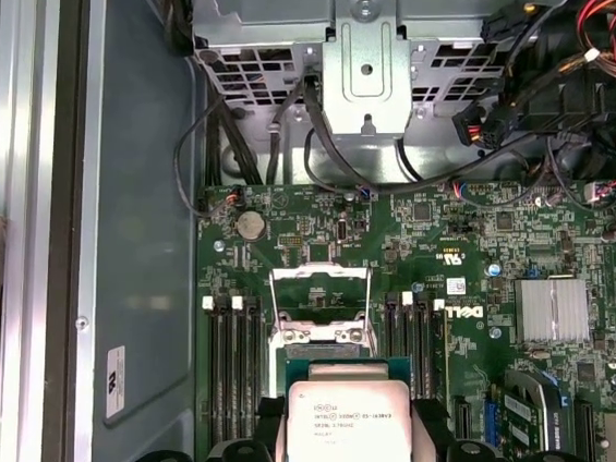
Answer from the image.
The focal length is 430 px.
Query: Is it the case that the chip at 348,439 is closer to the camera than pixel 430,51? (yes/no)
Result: Yes.
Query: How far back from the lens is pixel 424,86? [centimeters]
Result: Roughly 29.5 cm.
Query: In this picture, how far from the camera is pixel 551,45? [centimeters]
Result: It's roughly 23.2 cm from the lens.
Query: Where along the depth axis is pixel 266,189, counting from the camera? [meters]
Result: Approximately 0.317 m.
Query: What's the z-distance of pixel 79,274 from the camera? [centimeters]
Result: Roughly 16.4 cm.
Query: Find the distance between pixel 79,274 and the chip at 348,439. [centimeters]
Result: Roughly 11.6 cm in a straight line.
